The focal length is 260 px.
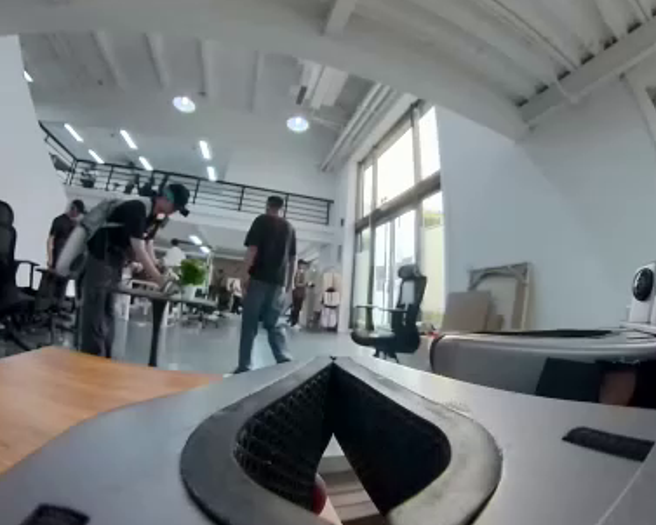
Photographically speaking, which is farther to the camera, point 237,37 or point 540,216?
point 540,216

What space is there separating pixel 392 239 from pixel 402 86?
3256 millimetres

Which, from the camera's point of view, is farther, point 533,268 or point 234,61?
point 234,61

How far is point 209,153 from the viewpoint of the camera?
20.760ft

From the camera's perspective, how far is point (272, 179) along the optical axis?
6358mm

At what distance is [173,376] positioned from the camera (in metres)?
0.911

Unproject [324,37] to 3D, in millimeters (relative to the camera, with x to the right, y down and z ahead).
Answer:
(-19, -1407, 1298)

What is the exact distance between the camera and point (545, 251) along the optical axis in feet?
5.943

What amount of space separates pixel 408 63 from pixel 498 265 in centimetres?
194.7

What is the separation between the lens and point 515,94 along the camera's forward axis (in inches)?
68.91

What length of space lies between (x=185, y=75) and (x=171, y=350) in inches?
233.48

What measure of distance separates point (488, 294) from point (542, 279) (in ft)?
1.613

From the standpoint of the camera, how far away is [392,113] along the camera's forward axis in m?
4.568

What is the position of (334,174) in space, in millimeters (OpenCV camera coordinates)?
(191, -2332, 6707)

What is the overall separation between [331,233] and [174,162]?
4.668m

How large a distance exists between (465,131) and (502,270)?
1.732 metres

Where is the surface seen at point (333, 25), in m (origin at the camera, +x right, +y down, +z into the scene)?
(0.036, -1.443, 1.226)

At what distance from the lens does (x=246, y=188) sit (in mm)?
6139

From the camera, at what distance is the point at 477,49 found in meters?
1.391

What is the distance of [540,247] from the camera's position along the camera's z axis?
185.9 cm

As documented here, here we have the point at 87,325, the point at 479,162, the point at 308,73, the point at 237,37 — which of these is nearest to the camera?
the point at 237,37

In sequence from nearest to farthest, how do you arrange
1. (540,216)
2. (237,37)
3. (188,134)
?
(237,37) < (540,216) < (188,134)

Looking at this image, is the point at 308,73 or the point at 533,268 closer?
the point at 533,268
